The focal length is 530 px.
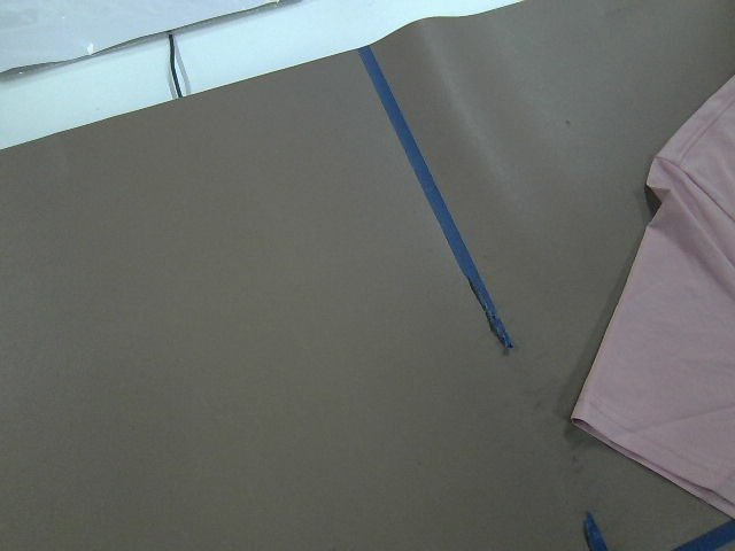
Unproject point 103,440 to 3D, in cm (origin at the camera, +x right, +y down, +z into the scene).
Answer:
(-15.7, 9.6, 31.7)

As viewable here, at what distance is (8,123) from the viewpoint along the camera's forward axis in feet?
1.622

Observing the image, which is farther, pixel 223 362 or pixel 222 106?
pixel 222 106

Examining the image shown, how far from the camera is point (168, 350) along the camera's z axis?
33.6 cm

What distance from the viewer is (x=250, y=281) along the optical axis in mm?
352

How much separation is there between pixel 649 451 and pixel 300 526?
217 millimetres

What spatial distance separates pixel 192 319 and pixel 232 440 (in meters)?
0.080

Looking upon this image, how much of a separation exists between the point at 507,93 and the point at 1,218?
1.217 feet

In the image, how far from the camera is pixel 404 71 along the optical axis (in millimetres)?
411

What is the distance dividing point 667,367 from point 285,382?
9.72 inches

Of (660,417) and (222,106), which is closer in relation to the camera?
(660,417)

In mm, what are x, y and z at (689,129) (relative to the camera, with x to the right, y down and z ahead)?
(246, -114, 407)

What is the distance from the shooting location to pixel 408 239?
367 mm

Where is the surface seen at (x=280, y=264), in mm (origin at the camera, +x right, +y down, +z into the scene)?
(-58, -9, 357)

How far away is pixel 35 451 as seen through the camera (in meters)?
0.313

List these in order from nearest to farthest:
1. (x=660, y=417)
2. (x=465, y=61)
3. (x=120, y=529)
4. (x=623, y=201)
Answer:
(x=120, y=529) → (x=660, y=417) → (x=623, y=201) → (x=465, y=61)

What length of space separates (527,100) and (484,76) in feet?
0.126

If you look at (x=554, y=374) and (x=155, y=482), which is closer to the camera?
(x=155, y=482)

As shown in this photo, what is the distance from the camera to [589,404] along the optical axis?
0.332 m

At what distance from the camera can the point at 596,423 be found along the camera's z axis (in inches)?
12.92

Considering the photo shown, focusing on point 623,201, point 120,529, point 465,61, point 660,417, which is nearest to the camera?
point 120,529

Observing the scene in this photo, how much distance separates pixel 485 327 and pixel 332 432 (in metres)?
0.118

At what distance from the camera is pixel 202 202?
0.369 m
